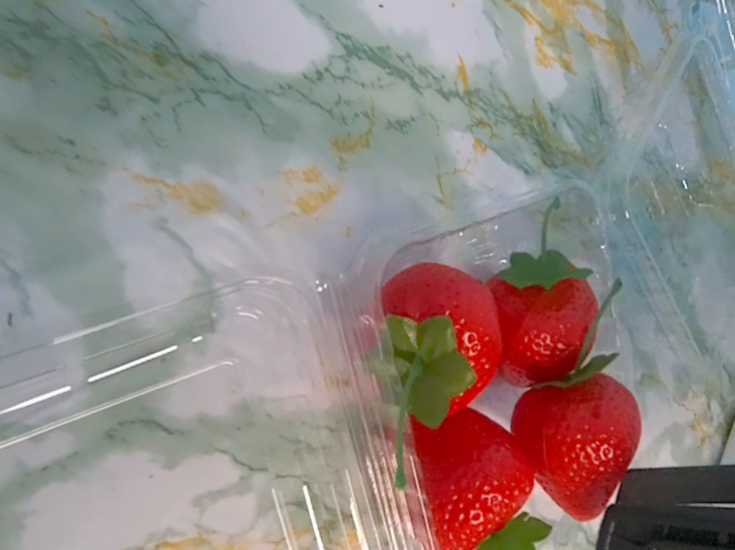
**distance from camera to the three-berry container at pixel (111,518)? No need to be exact.**
15 centimetres

**How wide does the hand have to open to take the red strawberry at pixel (579,426)? No need to be exact.**
4 centimetres

**How far apart, point to point, are the three-berry container at pixel (111,518) and the red strawberry at pixel (579,426)? No need to be exact.**
12 centimetres

